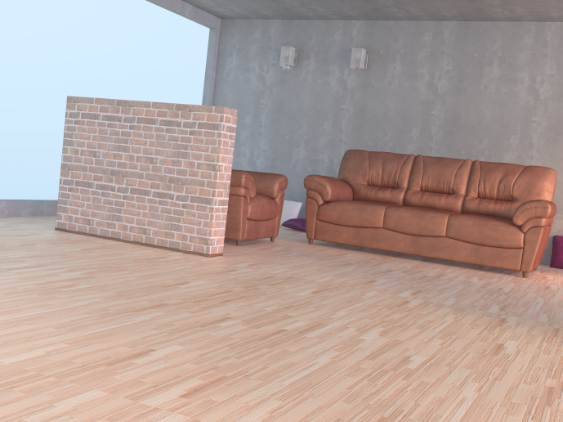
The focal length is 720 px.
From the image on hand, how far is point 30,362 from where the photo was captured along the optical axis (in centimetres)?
217

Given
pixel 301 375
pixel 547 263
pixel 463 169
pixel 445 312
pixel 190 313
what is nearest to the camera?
pixel 301 375

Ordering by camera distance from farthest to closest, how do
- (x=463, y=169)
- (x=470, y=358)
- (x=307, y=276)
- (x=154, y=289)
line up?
1. (x=463, y=169)
2. (x=307, y=276)
3. (x=154, y=289)
4. (x=470, y=358)

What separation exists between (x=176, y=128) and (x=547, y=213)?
3080 mm

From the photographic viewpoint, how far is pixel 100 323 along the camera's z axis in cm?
278

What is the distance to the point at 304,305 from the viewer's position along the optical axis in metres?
3.67

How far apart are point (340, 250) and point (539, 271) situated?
6.13ft

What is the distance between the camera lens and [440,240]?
20.8 feet

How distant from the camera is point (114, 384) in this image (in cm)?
206

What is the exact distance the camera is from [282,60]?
8653 mm

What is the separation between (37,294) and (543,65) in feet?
20.2

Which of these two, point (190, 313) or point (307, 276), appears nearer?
point (190, 313)

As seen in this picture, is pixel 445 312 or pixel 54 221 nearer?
pixel 445 312

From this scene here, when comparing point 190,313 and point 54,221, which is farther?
point 54,221

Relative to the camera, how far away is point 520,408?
232 cm

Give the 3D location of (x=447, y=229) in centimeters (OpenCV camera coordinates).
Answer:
(143, 16, 632)

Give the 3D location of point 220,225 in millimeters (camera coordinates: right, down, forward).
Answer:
(-441, 103, 5187)

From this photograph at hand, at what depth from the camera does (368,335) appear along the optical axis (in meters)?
3.13

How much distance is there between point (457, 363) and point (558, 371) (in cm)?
41

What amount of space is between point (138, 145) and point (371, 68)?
12.7 ft

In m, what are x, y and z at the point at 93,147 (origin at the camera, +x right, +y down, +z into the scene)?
(-1.44, -0.49, 5.50)

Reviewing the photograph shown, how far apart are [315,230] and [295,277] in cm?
226

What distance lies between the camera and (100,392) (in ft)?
6.49
